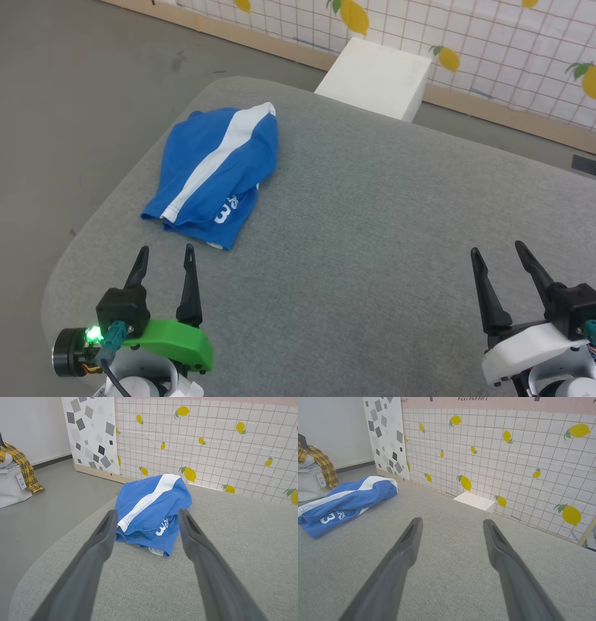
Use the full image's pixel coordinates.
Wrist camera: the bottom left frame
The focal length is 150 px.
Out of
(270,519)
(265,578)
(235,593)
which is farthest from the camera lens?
(270,519)

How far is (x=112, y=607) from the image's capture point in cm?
20.1

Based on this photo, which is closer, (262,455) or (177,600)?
(177,600)

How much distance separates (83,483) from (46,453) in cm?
67.7

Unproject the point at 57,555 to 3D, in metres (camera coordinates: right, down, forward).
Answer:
(-0.172, 0.088, 0.275)

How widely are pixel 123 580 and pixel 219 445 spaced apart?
0.86 metres

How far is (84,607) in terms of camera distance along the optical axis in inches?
2.38

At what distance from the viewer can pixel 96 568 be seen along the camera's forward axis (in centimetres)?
7.3

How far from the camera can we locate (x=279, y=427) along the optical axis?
0.69 meters

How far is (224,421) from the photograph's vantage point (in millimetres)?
762

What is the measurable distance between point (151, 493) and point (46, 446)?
5.537 ft

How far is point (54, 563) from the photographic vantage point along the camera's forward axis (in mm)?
261

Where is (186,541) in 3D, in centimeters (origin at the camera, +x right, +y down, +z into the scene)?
(2.1, 1.9, 8.8)

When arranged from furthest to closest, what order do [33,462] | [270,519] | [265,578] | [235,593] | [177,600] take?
[33,462]
[270,519]
[265,578]
[177,600]
[235,593]

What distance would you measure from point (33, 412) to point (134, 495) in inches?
63.47

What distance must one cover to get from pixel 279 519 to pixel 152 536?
30.6 centimetres

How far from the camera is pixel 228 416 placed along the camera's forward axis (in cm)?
74.4

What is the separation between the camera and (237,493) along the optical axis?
907 mm

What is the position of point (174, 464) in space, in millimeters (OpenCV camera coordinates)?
(167, -295, 987)

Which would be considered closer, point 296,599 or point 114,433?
point 296,599

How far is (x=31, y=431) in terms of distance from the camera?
1.31 metres

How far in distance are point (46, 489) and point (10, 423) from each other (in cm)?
65.8
